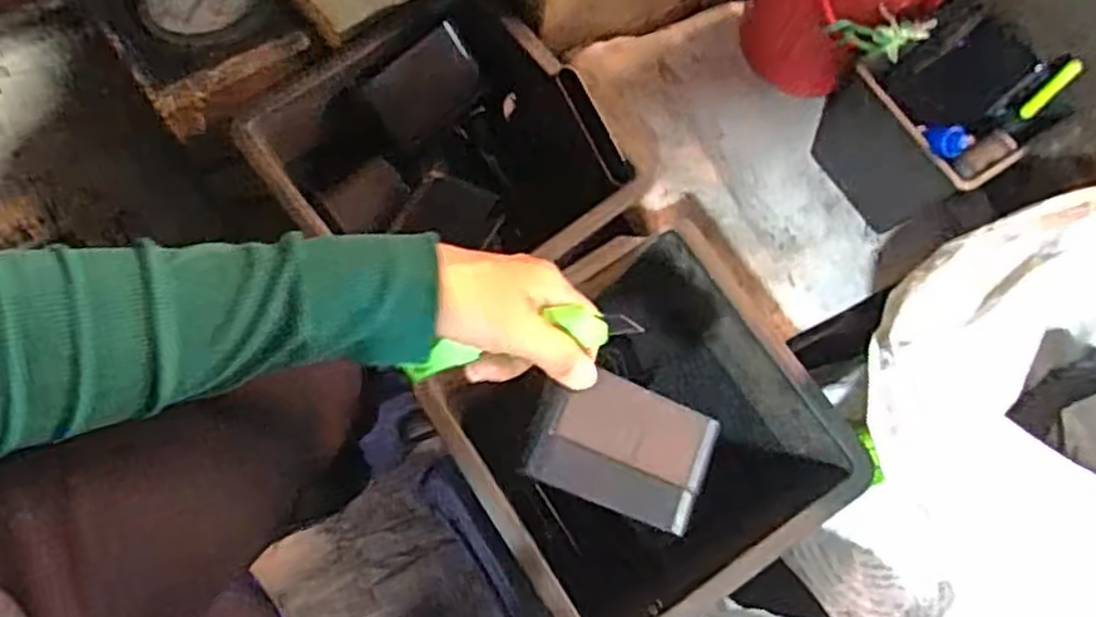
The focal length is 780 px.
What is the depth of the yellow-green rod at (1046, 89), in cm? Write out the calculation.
Opposite edges: (1020, 120), (1081, 60)
Actual size ≈ 6.5 cm
Size in pixels = sqrt((1081 - 1020)^2 + (120 - 60)^2) = 86 px
Distance = focal length * actual size / size in pixels = 780 * 6.5 / 86 = 59.0 cm
